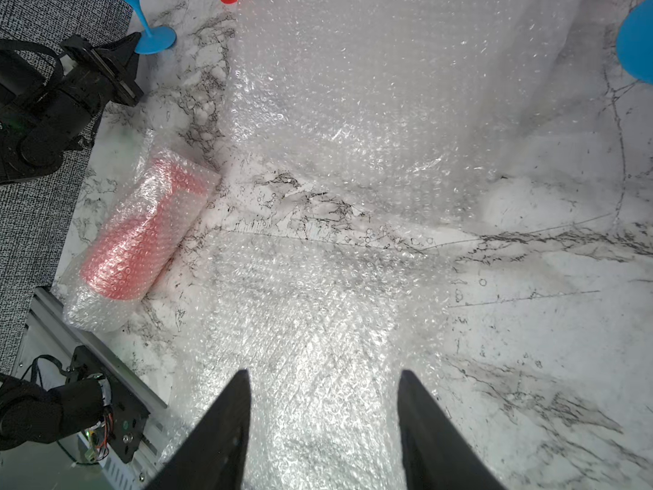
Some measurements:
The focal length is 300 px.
- How deep is the bubble wrap @ x=114, y=272 relative to the fingertips, in the gripper's pointing direction? Use mm.
- 255mm along the approach axis.
- In this wrist-cam shot, is the bubble wrap @ x=114, y=272 right of the fingers? Reply YES or NO.
- NO.
